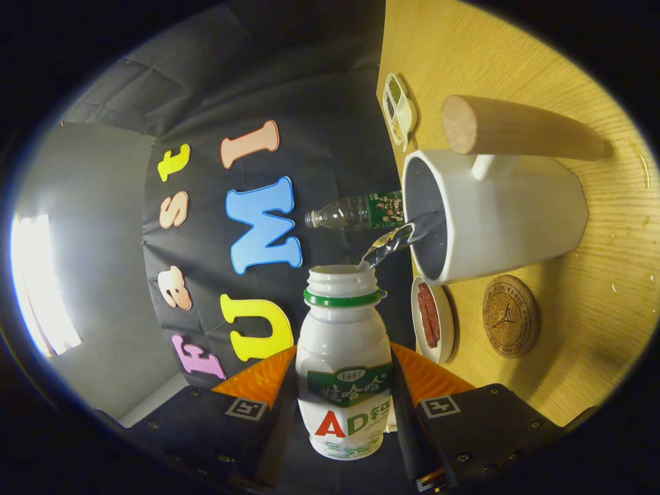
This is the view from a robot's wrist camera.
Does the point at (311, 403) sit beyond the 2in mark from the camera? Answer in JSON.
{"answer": true}
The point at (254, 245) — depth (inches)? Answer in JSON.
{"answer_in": 33.2}
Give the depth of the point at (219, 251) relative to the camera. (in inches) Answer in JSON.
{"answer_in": 34.7}
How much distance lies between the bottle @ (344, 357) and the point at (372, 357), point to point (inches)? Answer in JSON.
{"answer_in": 0.6}
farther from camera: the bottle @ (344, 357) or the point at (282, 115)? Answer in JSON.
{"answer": "point at (282, 115)"}
